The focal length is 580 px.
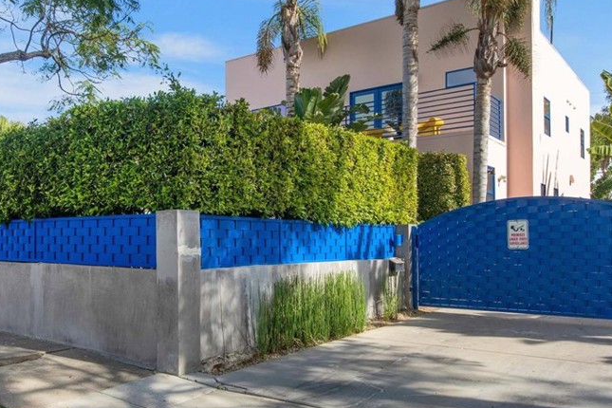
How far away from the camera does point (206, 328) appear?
667 centimetres

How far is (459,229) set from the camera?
11.2 metres

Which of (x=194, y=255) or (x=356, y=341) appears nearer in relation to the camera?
(x=194, y=255)

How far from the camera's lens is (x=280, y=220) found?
817cm

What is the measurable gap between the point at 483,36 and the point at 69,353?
1223 centimetres

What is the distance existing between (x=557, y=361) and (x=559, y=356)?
30 centimetres

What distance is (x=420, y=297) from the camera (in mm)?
11620

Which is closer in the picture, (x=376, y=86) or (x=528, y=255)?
(x=528, y=255)

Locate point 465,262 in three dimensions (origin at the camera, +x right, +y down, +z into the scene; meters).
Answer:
(2.96, 1.11, 11.07)

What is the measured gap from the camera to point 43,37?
355 inches

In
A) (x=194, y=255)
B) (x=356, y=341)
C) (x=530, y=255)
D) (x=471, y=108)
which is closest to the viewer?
(x=194, y=255)

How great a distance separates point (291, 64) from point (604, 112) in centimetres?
2848

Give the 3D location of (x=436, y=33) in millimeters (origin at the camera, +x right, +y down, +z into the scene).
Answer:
(3858, -5058, 18025)

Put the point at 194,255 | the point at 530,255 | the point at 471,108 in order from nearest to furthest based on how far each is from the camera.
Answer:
the point at 194,255, the point at 530,255, the point at 471,108

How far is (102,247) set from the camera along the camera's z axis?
291 inches

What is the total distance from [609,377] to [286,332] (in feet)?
12.4

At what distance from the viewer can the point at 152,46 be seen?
10692 millimetres

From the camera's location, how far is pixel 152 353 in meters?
6.67

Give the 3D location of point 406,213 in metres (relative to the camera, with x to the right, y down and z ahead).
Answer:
(1.99, 0.22, 11.79)

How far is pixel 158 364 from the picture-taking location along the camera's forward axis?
6498 mm

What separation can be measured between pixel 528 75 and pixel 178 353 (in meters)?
13.4

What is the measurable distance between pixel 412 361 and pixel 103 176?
452 cm

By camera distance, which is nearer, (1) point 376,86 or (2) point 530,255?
(2) point 530,255
